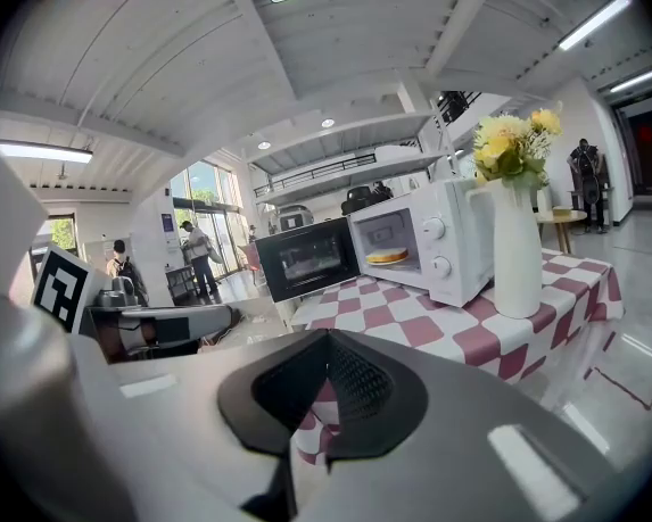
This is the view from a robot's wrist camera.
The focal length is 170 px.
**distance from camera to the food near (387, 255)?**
Maybe 53.6 centimetres.

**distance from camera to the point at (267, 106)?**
Maybe 164.6 centimetres.

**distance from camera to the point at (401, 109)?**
Maybe 270.6 centimetres.

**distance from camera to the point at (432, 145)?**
Maybe 150.6 centimetres.

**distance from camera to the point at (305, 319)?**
Maybe 173.0 centimetres.

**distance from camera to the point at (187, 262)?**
Maybe 364.0 centimetres.

